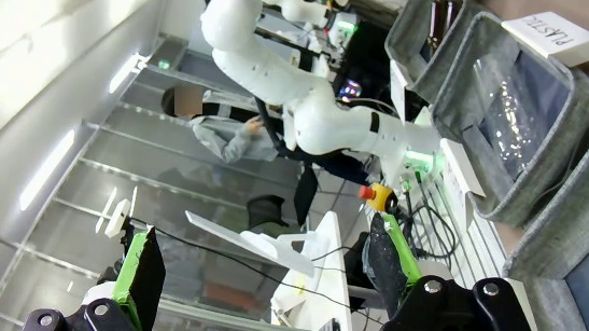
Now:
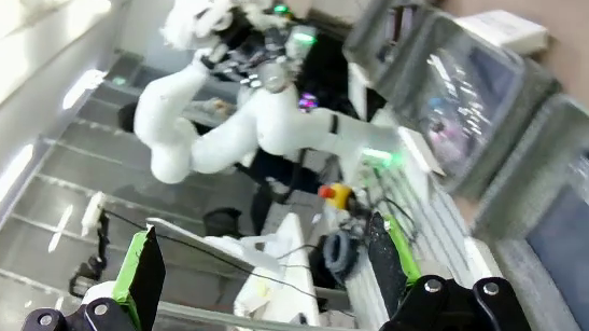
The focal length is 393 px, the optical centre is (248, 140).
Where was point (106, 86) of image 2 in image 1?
[149, 71]
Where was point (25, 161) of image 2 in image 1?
[67, 146]
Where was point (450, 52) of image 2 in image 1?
[494, 56]
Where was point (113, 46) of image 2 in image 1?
[157, 31]
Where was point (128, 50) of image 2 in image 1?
[172, 34]
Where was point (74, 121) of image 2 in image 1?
[119, 105]
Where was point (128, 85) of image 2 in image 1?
[172, 69]
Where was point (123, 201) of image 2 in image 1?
[167, 185]
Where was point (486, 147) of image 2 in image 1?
[529, 171]
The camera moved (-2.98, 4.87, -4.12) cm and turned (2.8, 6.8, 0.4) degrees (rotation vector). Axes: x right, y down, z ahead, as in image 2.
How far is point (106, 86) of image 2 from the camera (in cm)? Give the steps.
In image 1: (149, 71)
Lens distortion: too large to triangulate
Depth ≈ 518.1 cm
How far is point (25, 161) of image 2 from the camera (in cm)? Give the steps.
In image 1: (67, 146)
Lens distortion: too large to triangulate
Depth ≈ 334.6 cm
